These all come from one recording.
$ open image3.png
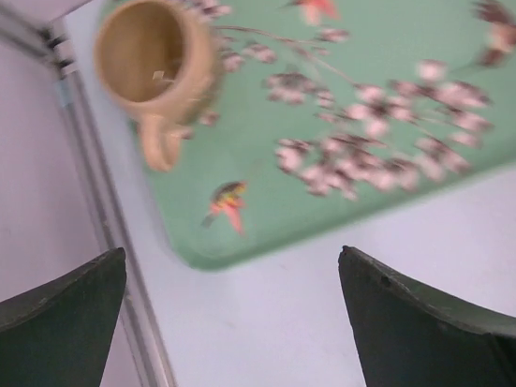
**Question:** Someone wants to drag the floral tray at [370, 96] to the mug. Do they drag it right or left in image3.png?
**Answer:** left

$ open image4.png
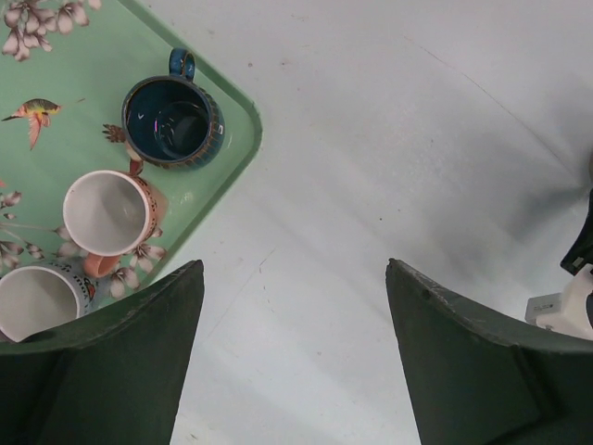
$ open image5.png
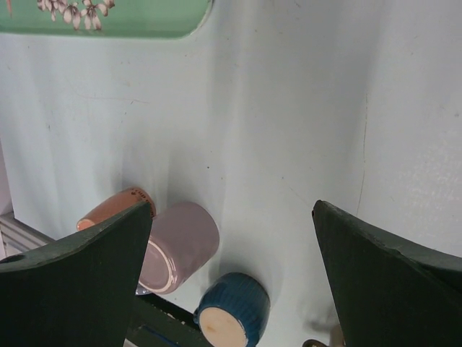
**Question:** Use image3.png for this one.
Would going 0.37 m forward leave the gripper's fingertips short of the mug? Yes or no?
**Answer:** No

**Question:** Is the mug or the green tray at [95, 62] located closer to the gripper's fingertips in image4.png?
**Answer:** mug

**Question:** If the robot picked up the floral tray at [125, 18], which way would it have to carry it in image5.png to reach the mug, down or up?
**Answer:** down

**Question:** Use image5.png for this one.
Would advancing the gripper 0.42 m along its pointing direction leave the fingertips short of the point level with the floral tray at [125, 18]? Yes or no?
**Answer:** No

